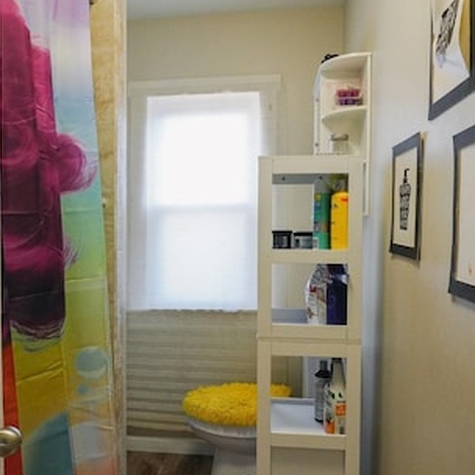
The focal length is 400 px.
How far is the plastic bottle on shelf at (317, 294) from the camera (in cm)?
136.1
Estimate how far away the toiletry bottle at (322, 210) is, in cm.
129.6
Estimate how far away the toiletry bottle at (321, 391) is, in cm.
135.0
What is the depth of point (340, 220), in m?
1.257
